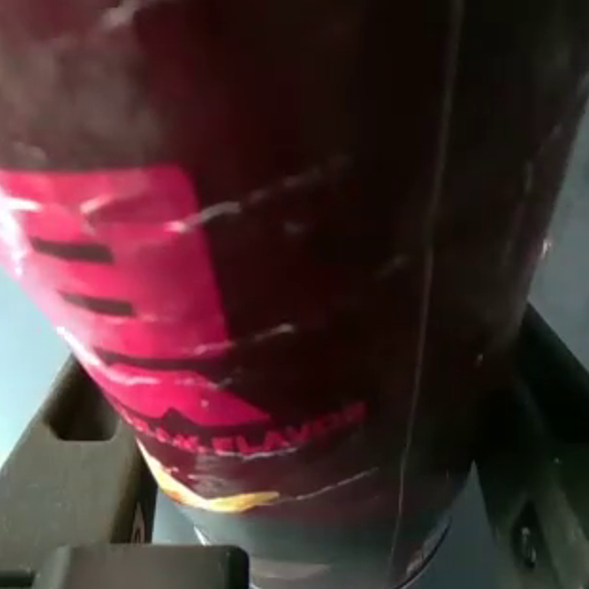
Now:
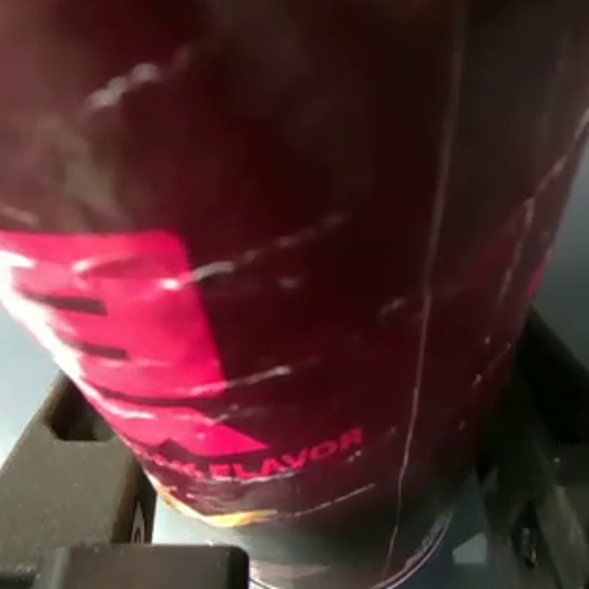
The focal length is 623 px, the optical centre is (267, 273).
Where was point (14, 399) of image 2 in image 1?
out of view
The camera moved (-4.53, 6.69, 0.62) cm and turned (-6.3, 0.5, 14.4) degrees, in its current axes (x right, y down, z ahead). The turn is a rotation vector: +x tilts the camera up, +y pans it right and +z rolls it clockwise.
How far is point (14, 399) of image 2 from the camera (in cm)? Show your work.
Match in image 1: out of view, so can't triangulate
Depth ≈ 18.8 cm
